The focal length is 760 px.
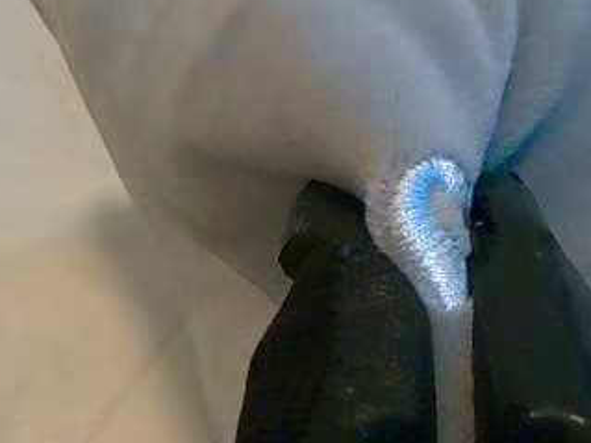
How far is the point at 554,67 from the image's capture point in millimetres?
102

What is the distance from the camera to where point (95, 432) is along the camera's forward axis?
327mm

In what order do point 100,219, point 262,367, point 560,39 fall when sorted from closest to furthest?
point 262,367
point 560,39
point 100,219

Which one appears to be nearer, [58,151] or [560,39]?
[560,39]

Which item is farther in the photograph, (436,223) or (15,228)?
(15,228)

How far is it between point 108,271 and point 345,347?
0.339 m

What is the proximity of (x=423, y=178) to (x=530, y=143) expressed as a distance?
0.115 ft

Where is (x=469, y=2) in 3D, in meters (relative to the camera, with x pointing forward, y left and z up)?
(0.095, -0.023, 0.028)

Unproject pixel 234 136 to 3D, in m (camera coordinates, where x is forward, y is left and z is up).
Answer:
(0.106, 0.008, 0.012)

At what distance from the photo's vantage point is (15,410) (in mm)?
339

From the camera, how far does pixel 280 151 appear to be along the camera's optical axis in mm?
95

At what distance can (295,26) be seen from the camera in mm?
96

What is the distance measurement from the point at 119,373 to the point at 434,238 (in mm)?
294

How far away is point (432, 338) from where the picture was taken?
2.80 inches

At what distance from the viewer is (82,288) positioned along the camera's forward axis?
38.5 centimetres

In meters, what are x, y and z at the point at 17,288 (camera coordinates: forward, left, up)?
(0.388, 0.135, -0.032)

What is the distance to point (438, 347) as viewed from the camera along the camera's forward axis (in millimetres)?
71

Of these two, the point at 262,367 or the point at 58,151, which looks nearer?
the point at 262,367

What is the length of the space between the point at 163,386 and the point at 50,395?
1.89 inches

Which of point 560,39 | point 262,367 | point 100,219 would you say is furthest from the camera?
point 100,219

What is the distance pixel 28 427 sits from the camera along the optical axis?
332mm

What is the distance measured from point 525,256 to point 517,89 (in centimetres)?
3.5
